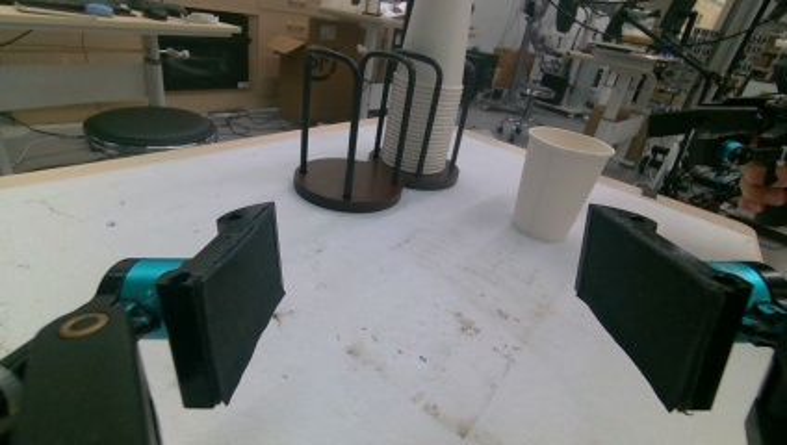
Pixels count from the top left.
The width across the white paper cup at pixel (567, 156) works out to 2.3in.
A ruler laid along the white paper cup at pixel (567, 156) would read about 4.2in.
